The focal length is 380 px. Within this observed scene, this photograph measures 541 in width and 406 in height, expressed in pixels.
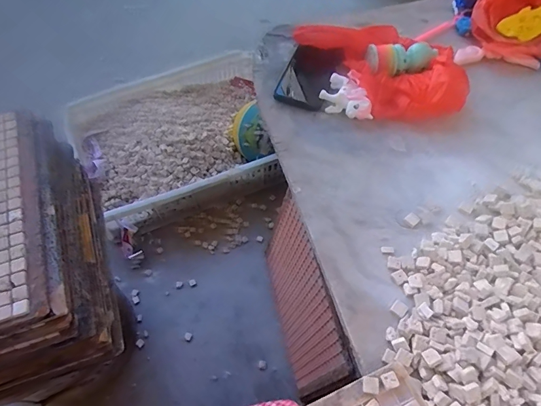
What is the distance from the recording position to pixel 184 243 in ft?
3.416

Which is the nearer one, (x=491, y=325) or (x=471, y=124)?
(x=491, y=325)

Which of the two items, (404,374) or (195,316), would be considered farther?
(195,316)

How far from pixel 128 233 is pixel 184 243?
0.516ft

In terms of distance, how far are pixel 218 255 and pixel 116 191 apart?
313 millimetres

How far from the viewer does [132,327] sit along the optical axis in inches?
34.64

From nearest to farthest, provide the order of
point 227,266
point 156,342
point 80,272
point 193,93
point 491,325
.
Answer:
point 491,325, point 80,272, point 156,342, point 227,266, point 193,93

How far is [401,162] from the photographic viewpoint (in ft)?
1.877

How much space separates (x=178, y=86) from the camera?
1134mm

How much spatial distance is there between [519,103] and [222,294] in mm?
723

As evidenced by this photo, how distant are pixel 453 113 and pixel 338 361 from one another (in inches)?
16.60

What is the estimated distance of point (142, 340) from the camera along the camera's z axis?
904 millimetres

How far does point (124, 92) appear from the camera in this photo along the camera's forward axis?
3.489ft

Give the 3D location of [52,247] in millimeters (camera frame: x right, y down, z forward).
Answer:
(-266, 54, 456)

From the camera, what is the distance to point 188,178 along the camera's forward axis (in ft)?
3.199

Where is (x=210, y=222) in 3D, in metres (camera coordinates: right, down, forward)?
(-0.169, 0.056, 1.071)

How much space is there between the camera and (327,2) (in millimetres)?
1799

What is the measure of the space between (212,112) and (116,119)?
0.272 metres

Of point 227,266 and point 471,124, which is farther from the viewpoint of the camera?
point 227,266

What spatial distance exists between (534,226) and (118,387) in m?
0.854

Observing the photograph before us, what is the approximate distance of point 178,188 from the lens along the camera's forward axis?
0.951 meters

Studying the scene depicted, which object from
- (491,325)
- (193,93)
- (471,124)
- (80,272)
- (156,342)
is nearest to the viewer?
(491,325)

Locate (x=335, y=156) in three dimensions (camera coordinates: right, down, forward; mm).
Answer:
(96, -70, 578)
